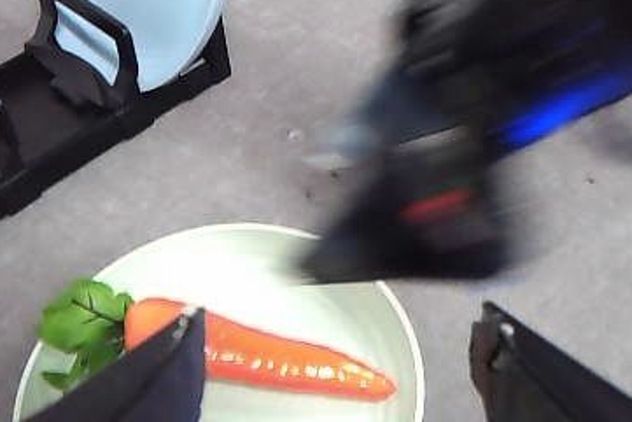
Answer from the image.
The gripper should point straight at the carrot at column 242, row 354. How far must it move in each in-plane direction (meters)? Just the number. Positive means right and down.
[-0.051, 0.160]
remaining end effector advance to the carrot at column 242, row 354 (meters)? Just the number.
0.236
